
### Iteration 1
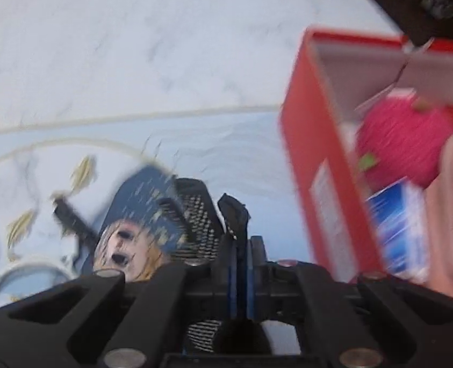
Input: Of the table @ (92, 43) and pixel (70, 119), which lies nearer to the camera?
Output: Checking the table @ (92, 43) against pixel (70, 119), the one with less depth is pixel (70, 119).
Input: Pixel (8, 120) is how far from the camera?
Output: Seen from the camera, pixel (8, 120) lies at a depth of 32.4cm.
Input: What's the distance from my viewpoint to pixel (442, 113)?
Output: The photo places pixel (442, 113) at a depth of 27.8cm.
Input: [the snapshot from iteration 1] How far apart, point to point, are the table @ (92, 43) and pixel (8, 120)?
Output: From the table @ (92, 43) to pixel (8, 120) it is 12.9cm.
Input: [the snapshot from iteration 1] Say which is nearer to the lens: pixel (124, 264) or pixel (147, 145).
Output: Pixel (124, 264) and pixel (147, 145) differ in depth, and the closer of them is pixel (124, 264).

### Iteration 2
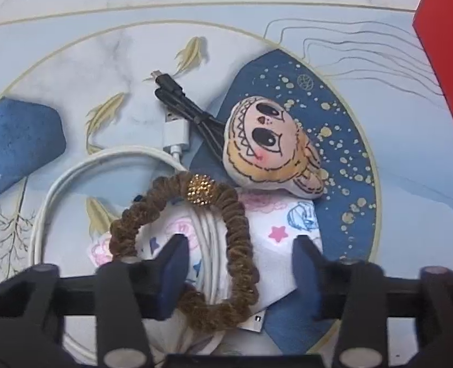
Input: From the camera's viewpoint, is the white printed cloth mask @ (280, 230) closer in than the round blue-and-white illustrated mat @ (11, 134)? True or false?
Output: true
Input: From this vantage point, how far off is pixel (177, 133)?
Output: The range from the camera to pixel (177, 133) is 20.4cm.
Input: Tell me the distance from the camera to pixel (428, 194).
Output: Along the camera's viewing axis, pixel (428, 194) is 19.8cm out.
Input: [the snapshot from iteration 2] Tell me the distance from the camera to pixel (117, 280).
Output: From the lens, pixel (117, 280) is about 9.1cm away.
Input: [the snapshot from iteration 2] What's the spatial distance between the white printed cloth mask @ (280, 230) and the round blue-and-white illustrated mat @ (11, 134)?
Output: The straight-line distance between the white printed cloth mask @ (280, 230) and the round blue-and-white illustrated mat @ (11, 134) is 16.1cm.
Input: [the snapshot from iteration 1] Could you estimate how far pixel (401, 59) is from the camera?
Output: The depth of pixel (401, 59) is 29.3cm.
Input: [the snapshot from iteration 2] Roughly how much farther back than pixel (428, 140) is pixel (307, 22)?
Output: How much farther pixel (307, 22) is than pixel (428, 140) from the camera: 4.7cm.
